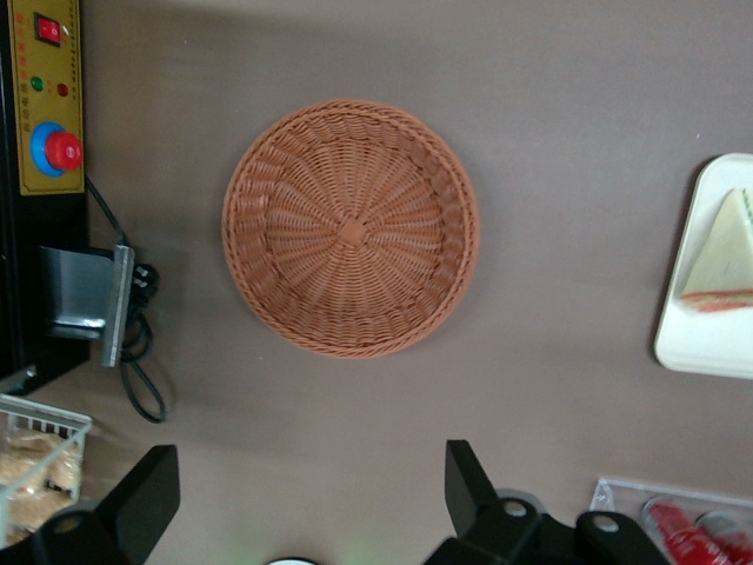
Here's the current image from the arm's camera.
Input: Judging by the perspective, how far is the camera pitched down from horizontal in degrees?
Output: 76°.
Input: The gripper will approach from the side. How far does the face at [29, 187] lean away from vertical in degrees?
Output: 0°.
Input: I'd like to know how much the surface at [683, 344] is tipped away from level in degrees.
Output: 1°.
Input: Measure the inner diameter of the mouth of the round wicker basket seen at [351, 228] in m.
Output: 0.276 m.
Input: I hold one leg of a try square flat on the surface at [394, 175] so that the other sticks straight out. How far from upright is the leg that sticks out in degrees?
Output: 3°.
